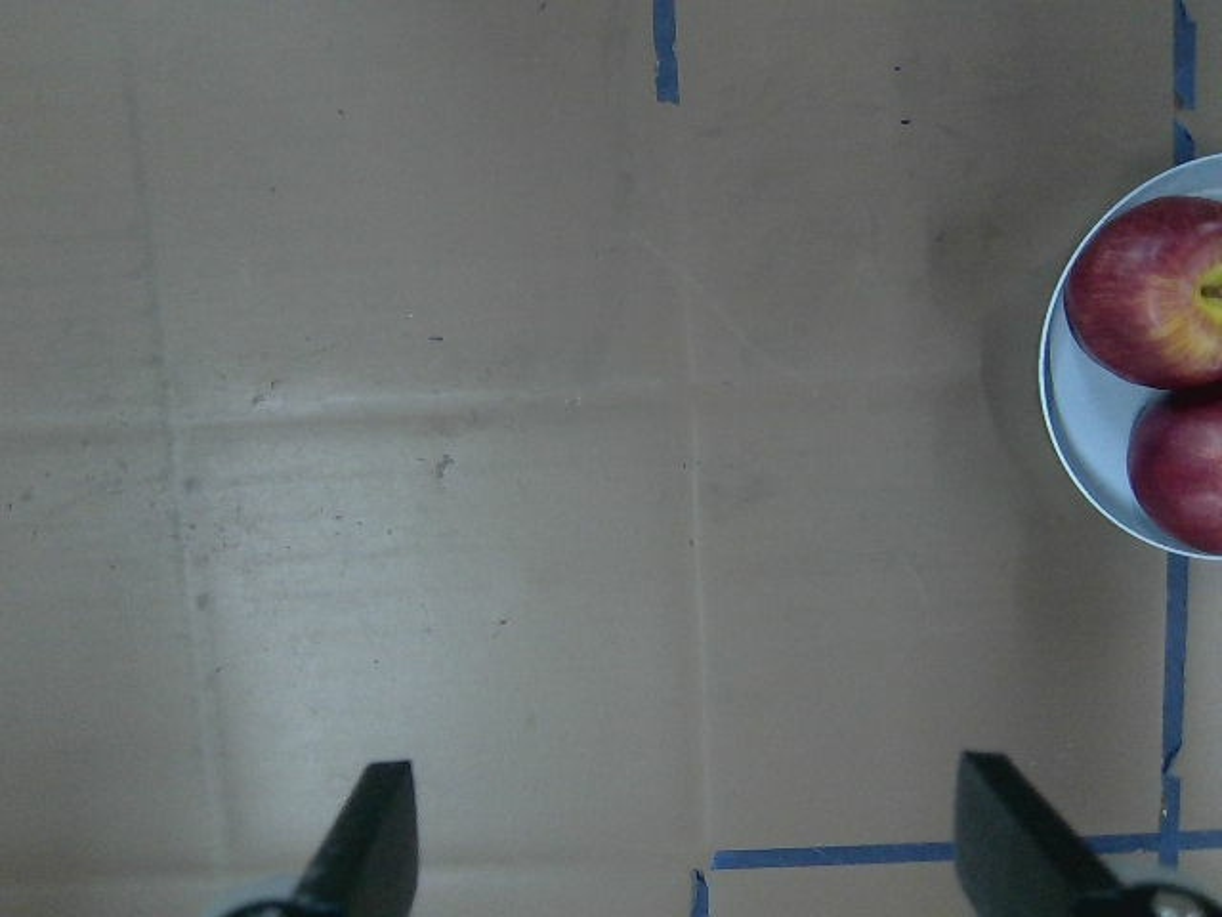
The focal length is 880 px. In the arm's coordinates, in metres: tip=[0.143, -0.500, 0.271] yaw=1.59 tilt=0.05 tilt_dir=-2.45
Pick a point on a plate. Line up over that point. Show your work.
Plate: at (1093, 409)
Spot straight below the gripper: (660, 550)
Error right in the picture ≈ 0.199 m
Error up in the picture ≈ 0.065 m
Picture right, in the arm's axes = (cos(yaw), sin(yaw)) = (cos(1.59), sin(1.59)) = (-0.019, 1.000)
Picture up, in the arm's axes = (-sin(yaw), cos(yaw)) = (-1.000, -0.019)
Move = error right × picture right + error up × picture up = 0.199 × (-0.019, 1.000) + 0.065 × (-1.000, -0.019) = (-0.069, 0.198) m
New position = tip + move = (0.143, -0.500) + (-0.069, 0.198) = (0.074, -0.302) m
Length of the move = √((-0.069)² + 0.198²) = 0.210 m
Lined up before the move (within 0.02 m)? 0.210 ≥ 0.02, so no
